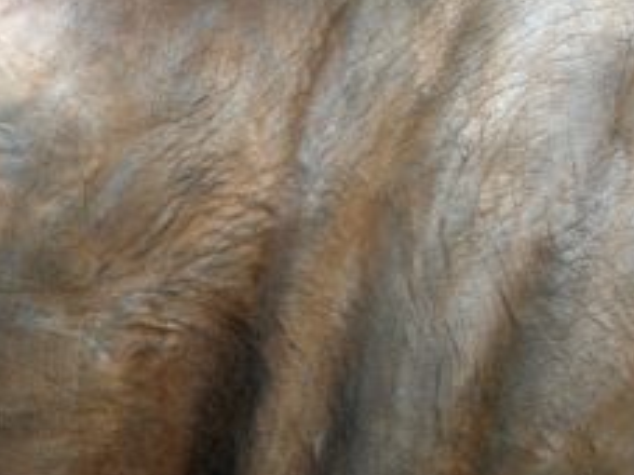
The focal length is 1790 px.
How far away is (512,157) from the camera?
134 cm

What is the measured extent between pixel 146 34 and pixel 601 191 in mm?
355

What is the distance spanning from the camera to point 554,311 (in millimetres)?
1343

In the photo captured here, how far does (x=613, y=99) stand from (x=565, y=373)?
203 millimetres

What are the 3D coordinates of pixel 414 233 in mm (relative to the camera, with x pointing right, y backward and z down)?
(72, -1358, -3)

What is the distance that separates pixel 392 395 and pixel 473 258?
121mm

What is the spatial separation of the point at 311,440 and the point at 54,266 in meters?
0.25

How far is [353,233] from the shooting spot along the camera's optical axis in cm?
138

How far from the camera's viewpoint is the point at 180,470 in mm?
1436

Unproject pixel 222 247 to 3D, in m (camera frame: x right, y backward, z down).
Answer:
(-0.07, -1.37, 0.01)

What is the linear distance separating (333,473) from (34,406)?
0.81ft

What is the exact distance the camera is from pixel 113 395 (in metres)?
1.35

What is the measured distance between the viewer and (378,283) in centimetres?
137

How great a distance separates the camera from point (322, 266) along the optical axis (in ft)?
4.51

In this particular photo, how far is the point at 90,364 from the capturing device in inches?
52.8

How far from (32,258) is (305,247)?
0.69ft

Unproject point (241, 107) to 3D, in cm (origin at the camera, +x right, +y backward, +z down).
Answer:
(-6, -137, -10)

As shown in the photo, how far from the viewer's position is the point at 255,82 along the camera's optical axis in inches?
54.0
